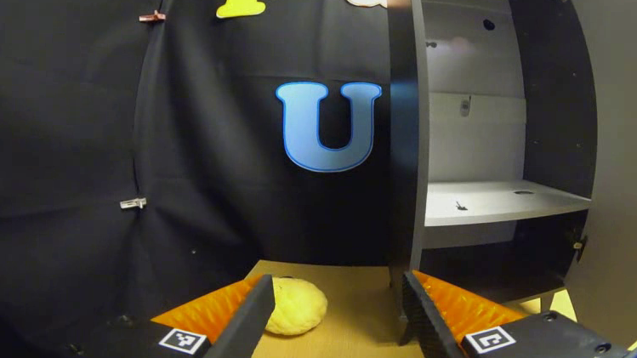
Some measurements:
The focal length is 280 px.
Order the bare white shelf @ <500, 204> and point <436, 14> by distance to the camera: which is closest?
The bare white shelf @ <500, 204>.
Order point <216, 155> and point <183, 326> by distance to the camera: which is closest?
Point <183, 326>.
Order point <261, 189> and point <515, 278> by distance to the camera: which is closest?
Point <515, 278>.
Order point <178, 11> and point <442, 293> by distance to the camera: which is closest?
Point <442, 293>.
